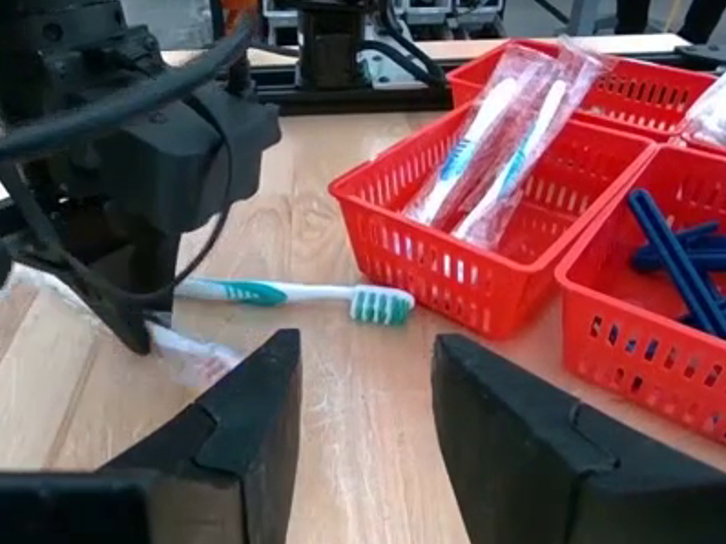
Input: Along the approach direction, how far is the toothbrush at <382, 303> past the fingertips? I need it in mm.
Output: approximately 173 millimeters
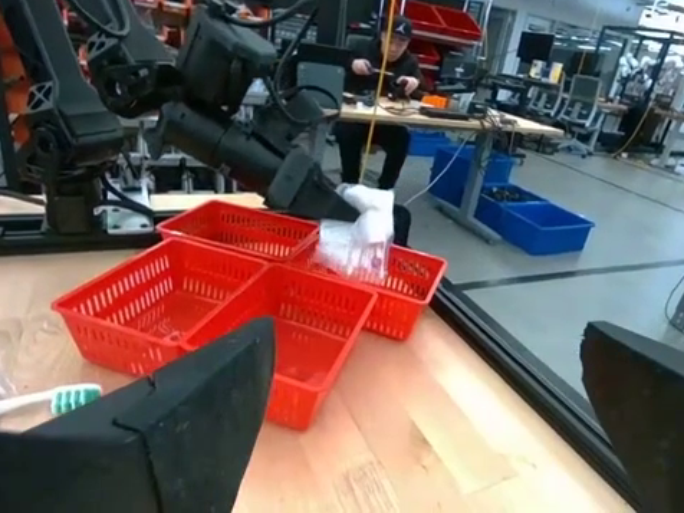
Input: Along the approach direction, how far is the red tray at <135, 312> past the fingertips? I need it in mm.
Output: approximately 293 millimeters
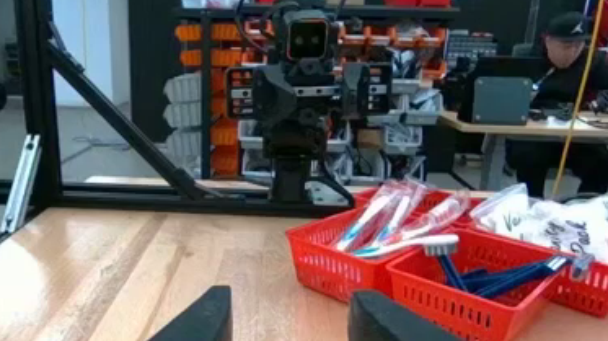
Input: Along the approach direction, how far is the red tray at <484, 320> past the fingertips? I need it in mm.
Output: approximately 257 millimeters
